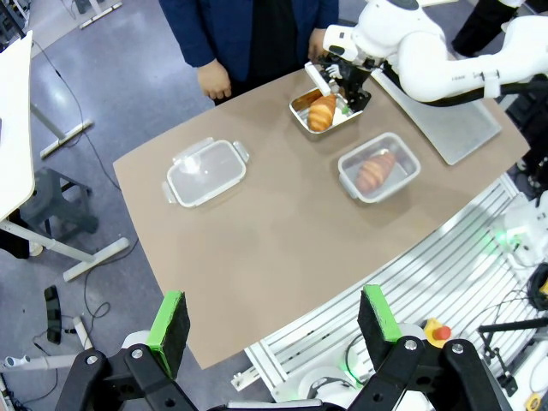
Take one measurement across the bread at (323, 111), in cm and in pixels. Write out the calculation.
Physical size ≈ 6.5 cm
Endpoints: (309, 109), (333, 114)
Apparent size = √((333 − 309)² + (114 − 109)²) = 25 px
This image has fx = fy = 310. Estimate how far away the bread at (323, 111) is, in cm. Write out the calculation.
Distance = focal length × physical size ÷ apparent size = 310 × 6.5 ÷ 25 = 80.6 cm
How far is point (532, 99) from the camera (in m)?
1.81
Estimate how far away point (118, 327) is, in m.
1.48
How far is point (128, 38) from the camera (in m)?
2.20
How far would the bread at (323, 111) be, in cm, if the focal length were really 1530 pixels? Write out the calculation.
Distance = focal length × physical size ÷ apparent size = 1530 × 6.5 ÷ 25 = 397.8 cm
